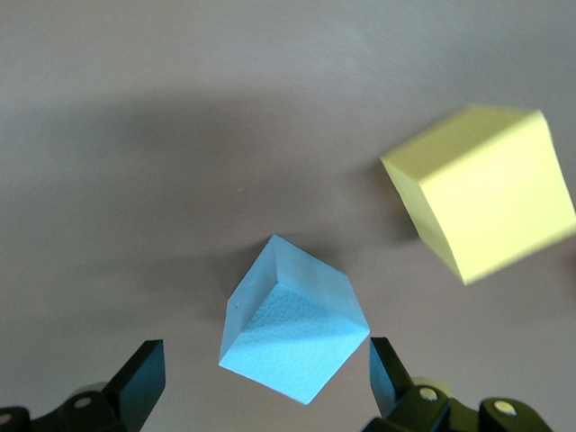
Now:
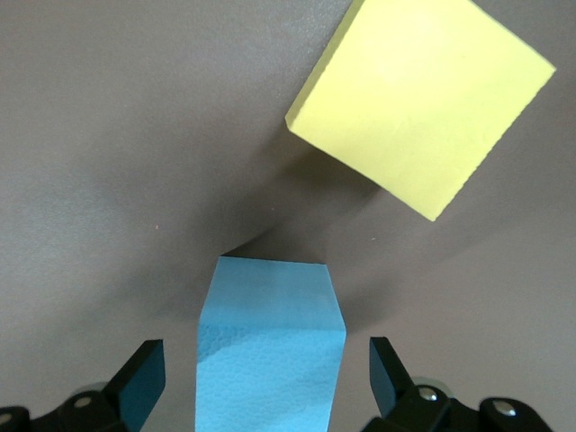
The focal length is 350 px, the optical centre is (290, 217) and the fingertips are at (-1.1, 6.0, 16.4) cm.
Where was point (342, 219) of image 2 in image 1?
[376, 247]
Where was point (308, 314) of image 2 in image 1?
[344, 307]
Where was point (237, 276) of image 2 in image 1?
[291, 256]
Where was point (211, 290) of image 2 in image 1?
[276, 259]
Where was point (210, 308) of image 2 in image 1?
[281, 274]
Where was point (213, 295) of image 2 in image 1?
[281, 265]
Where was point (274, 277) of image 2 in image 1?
[316, 269]
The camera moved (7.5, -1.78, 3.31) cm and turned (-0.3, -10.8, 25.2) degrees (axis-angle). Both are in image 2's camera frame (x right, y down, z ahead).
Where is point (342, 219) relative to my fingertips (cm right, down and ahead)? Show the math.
Match in image 1: (376, 247)
Lens distortion: small
With the camera's turn undone = (376, 247) rotated by (0.3, 10.8, -25.2) degrees = (453, 190)
Parallax in x = 453 − 342 = 111 px
Pixels from centre = 453 − 290 = 163 px
Depth = (focal length × move right − pixels from centre × move ahead) ÷ parallax = (350 × 7.5 − 163 × 3.31) ÷ 111 = (2625 − 539.53) ÷ 111 = 2085.47 ÷ 111 = 18.8 cm
Right of the camera = (x − centre x) × depth ÷ focal length = (342 − 290) × 18.8 ÷ 350 = 2.8 cm
Down from the camera = (y − centre y) × depth ÷ focal length = (219 − 217) × 18.8 ÷ 350 = 0.1 cm
From the fingertips = (right, down, depth) − fingertips = (2.8, 0.1, 18.8) − (-1.1, 6.0, 16.4) = (3.9, -5.9, 2.4) cm
Would closing now pinch that exact spot? no
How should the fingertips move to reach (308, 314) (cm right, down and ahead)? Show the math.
Match in image 1: (344, 307)
Lens distortion: small
With the camera's turn undone = (344, 307) rotated by (0.3, 10.8, -25.2) degrees = (448, 262)
Parallax in x = 448 − 308 = 140 px
Pixels from centre = 448 − 290 = 158 px
Depth = (focal length × move right − pixels from centre × move ahead) ÷ parallax = (350 × 7.5 − 158 × 3.31) ÷ 140 = (2625 − 522.98) ÷ 140 = 2102.02 ÷ 140 = 15.0 cm
Right of the camera = (x − centre x) × depth ÷ focal length = (308 − 290) × 15.0 ÷ 350 = 0.8 cm
Down from the camera = (y − centre y) × depth ÷ focal length = (314 − 217) × 15.0 ÷ 350 = 4.2 cm
From the fingertips = (right, down, depth) − fingertips = (0.8, 4.2, 15.0) − (-1.1, 6.0, 16.4) = (1.9, -1.8, -1.4) cm
Would closing now pinch that exact spot? no
